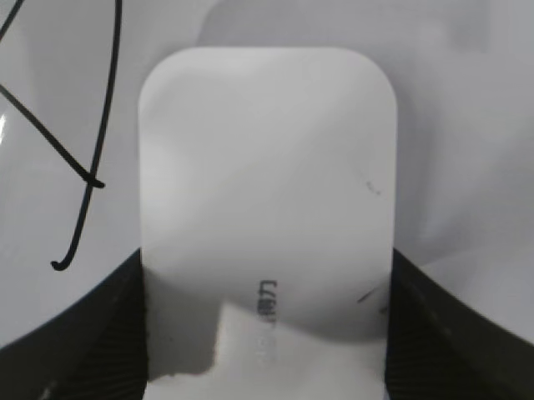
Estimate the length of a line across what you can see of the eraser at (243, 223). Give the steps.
Actual size: about 6.1 cm
Opposite edges: (141, 223), (394, 223)
Size in the image = 394 - 141 = 253 px
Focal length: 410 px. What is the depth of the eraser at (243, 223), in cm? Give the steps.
Depth = focal length * actual size / size in the image = 410 * 6.1 / 253 = 9.9 cm
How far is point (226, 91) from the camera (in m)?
0.096
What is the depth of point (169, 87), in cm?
9.6
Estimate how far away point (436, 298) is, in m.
0.086
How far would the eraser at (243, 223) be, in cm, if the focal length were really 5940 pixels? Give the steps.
Depth = focal length * actual size / size in the image = 5940 * 6.1 / 253 = 143.2 cm
